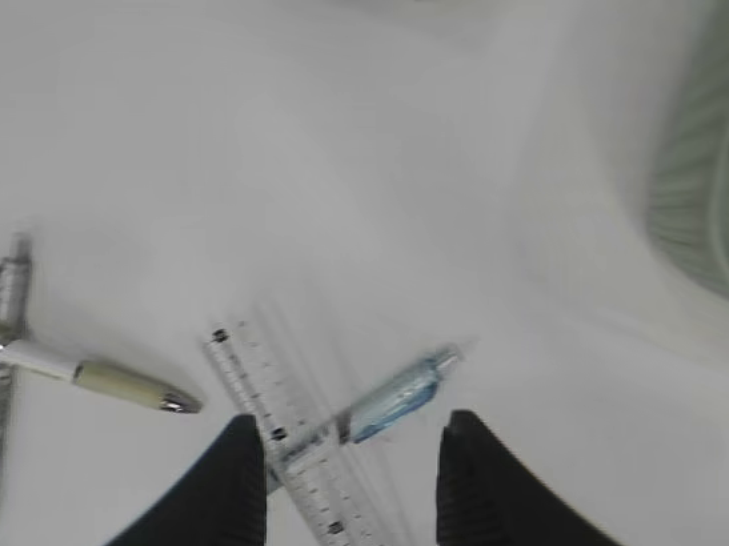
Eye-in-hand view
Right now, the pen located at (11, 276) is 9 inches from the gripper tips.
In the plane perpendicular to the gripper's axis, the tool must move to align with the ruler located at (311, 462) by 1 inch left and 4 inches down.
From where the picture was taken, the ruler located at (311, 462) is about 11 inches away.
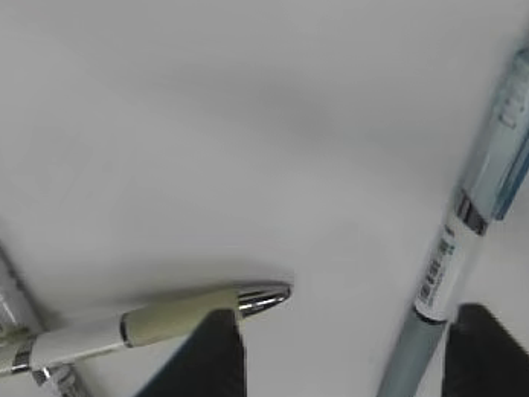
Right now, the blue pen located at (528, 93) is 4 inches from the gripper tips.
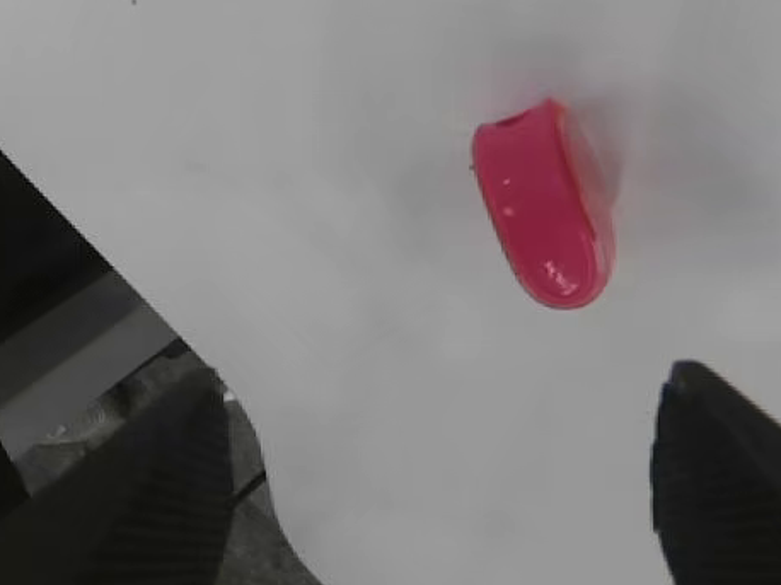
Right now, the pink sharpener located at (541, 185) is 2 inches from the gripper tips.
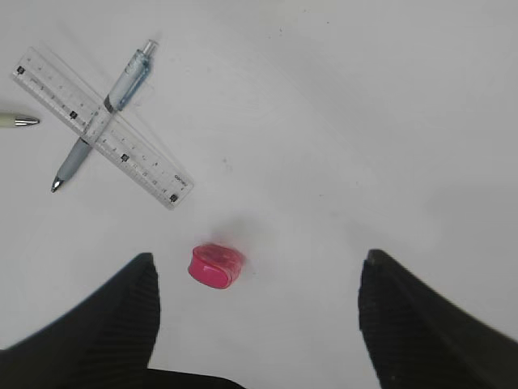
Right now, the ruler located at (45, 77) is 11 inches from the gripper tips.
